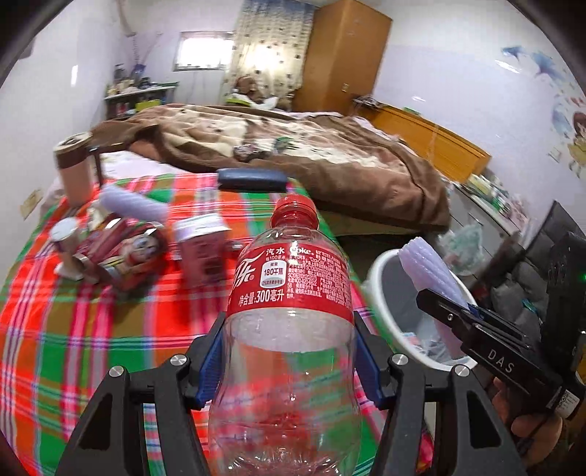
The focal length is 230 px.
- Need depth of the spot @ (125,256) from the camera. Measure in m. Digits only.
= 0.185
- The spot at (401,110) — depth? Measure in m. Digits only.
= 1.402
- Give an estimate of the distance between the dark case @ (252,179) and the brown blanket @ (311,153). Measure in m. Digits only.
= 0.588
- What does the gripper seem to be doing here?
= It seems to be picking up or moving a large plastic bottle, perhaps while clearing items from the bed.
- Please tell me whether the brown blanket @ (311,153) or the spot at (225,148) is farther from the camera.
= brown blanket @ (311,153)
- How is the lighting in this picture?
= The room is brightly lit, with the far wall and window area looking quite pale.
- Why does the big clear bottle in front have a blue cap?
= The cap on the big clear bottle is actually red, not blue.
